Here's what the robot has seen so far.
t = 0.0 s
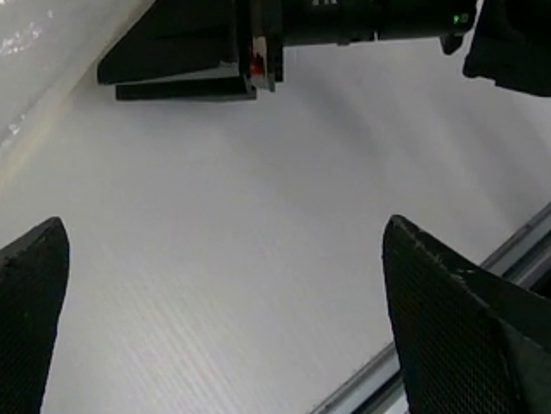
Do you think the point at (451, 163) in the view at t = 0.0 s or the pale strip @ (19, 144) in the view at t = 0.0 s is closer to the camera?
The pale strip @ (19, 144) in the view at t = 0.0 s.
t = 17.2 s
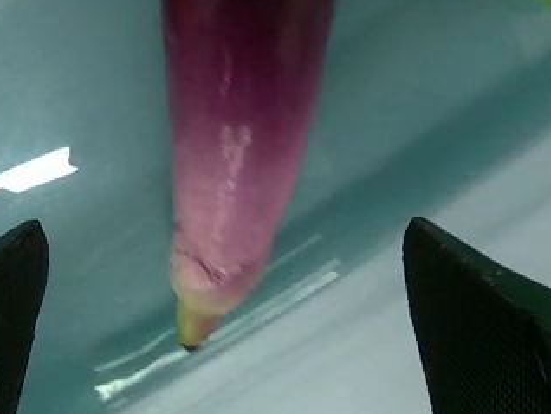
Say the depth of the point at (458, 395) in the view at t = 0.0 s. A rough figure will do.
About 11 cm.
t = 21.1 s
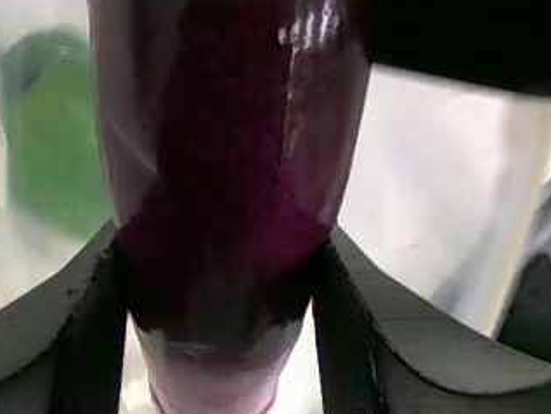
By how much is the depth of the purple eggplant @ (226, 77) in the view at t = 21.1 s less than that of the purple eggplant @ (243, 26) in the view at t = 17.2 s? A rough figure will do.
6 cm.
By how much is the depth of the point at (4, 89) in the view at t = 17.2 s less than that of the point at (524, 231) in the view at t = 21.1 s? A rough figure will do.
41 cm.
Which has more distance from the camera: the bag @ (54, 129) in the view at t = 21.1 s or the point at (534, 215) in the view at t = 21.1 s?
The point at (534, 215) in the view at t = 21.1 s.
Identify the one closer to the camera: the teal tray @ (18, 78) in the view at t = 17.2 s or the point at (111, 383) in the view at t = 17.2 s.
The teal tray @ (18, 78) in the view at t = 17.2 s.
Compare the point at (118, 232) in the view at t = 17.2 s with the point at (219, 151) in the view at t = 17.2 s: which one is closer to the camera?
The point at (219, 151) in the view at t = 17.2 s.
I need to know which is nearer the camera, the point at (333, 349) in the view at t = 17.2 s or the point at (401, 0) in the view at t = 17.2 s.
The point at (401, 0) in the view at t = 17.2 s.
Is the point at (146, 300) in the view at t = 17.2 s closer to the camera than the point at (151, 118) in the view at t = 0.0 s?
Yes.
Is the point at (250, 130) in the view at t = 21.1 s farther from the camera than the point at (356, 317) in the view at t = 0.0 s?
No.
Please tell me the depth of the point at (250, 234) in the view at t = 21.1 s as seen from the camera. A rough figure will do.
About 11 cm.
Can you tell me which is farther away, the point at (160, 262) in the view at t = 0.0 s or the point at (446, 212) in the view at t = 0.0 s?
The point at (446, 212) in the view at t = 0.0 s.
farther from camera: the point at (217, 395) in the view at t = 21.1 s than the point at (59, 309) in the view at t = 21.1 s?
Yes.
